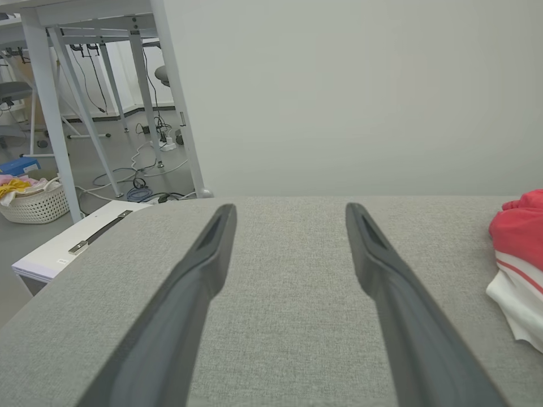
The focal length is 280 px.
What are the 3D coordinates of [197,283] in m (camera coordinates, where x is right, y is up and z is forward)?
(-0.020, -0.022, 0.075)

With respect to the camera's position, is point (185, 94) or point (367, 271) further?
point (185, 94)

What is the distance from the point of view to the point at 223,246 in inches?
3.49

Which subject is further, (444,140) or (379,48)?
(444,140)

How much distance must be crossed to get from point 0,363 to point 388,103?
69.2 cm

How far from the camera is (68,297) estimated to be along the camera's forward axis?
1.032 ft

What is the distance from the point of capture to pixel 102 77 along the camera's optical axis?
2441 millimetres

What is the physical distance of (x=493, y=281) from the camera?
247mm

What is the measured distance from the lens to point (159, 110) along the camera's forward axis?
2.78 m

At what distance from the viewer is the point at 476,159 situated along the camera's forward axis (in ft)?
1.94

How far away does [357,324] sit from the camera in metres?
0.24

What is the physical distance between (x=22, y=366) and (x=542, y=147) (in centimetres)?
90.5

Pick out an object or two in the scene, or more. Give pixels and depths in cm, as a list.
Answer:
- laundry basket (33, 200): 109.5 cm

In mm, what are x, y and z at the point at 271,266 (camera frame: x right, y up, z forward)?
(0, -70, 308)

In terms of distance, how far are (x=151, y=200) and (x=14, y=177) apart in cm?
67.2

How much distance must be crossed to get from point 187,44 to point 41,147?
2297mm

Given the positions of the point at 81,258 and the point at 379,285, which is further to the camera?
the point at 81,258

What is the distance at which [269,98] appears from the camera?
605 millimetres
